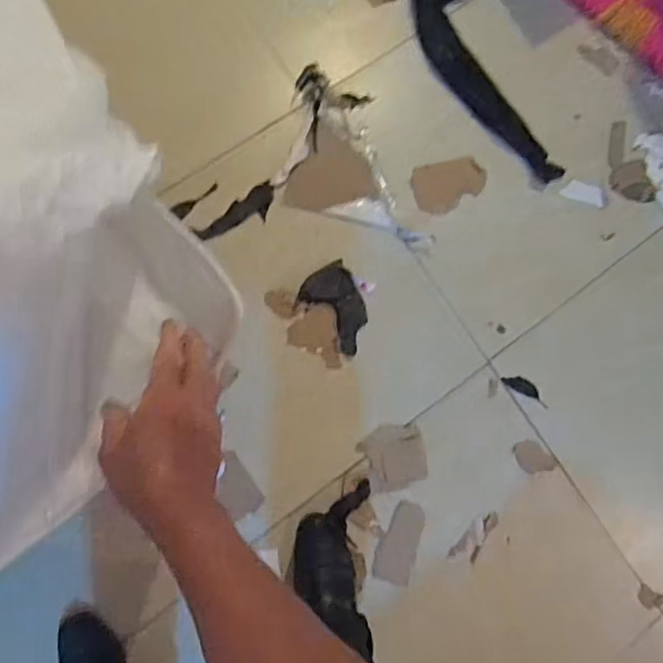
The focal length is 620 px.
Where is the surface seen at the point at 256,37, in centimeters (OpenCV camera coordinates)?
(-14.5, -56.9, 119.6)

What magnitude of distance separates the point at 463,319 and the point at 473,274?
9.1cm

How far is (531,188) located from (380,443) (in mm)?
587

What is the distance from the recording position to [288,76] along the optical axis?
1188 mm

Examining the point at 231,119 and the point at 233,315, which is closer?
the point at 233,315

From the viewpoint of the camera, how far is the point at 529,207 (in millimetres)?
1237

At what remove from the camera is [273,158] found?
1167mm

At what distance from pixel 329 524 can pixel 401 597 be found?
194 mm

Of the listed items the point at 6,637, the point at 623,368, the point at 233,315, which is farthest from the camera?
the point at 623,368

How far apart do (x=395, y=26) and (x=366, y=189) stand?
350mm

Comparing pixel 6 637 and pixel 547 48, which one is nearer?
pixel 6 637

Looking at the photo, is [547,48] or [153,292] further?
[547,48]

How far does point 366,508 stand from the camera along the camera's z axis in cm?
113.3

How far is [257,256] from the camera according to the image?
1128mm

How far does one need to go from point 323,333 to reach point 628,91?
763mm

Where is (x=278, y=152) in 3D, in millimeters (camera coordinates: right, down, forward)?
(-101, -337, 1167)

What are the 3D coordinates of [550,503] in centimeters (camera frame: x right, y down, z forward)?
(42.0, 33.0, 118.7)

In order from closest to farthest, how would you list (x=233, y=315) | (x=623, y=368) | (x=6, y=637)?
(x=233, y=315) < (x=6, y=637) < (x=623, y=368)

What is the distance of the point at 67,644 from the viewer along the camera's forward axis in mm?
1017

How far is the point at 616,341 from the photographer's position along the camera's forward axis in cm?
123.2

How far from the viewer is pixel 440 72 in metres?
1.228

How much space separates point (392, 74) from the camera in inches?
48.20

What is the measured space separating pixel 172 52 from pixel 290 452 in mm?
805
